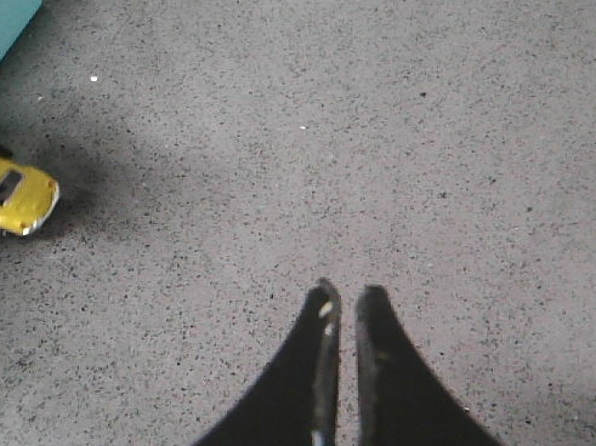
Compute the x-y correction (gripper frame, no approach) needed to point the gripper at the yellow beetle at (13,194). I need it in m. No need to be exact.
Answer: 0.21 m to the left, then 0.08 m down.
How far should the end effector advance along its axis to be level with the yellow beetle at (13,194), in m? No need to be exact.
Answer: Approx. 0.26 m.
